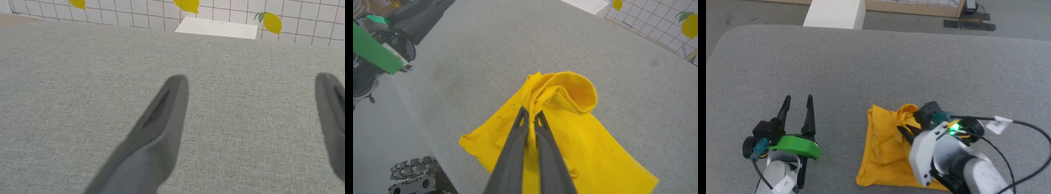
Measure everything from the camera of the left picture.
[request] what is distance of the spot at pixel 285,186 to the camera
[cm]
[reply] It's 21.3 centimetres away.
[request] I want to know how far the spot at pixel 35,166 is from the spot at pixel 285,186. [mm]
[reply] Around 174 millimetres, point to point.
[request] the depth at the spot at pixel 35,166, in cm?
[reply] Estimated at 25.0 centimetres.
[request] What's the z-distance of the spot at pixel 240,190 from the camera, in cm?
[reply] Maybe 21.5 centimetres.
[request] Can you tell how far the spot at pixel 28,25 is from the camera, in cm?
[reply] Looks like 46.6 centimetres.
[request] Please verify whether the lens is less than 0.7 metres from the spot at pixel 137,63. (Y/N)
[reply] Y.
